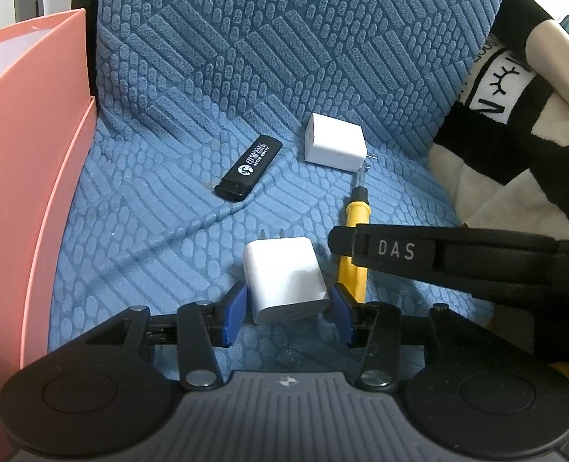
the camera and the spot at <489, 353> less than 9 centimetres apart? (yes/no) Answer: Yes.
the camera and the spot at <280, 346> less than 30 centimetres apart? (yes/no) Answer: Yes.
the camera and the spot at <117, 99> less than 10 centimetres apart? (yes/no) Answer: No.
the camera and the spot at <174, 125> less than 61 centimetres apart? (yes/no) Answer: Yes.
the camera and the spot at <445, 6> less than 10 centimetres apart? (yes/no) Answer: No.
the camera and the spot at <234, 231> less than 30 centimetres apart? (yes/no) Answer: Yes.
